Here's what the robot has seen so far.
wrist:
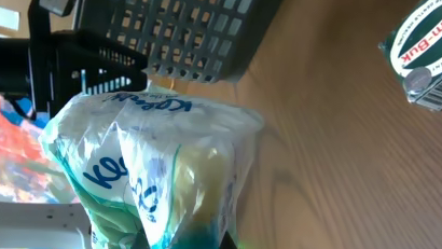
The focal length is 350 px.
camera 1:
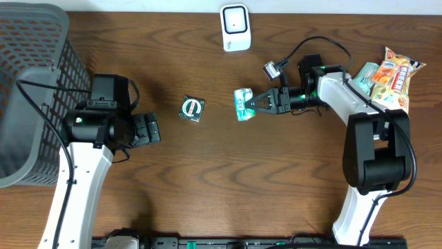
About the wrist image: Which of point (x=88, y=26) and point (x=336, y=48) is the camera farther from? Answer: point (x=88, y=26)
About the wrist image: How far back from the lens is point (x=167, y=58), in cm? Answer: approximately 53.5 centimetres
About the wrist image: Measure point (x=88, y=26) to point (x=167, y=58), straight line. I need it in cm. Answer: approximately 12.9 centimetres
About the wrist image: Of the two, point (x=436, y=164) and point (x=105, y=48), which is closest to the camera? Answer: point (x=436, y=164)
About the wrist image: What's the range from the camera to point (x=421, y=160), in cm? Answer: approximately 24.4 centimetres
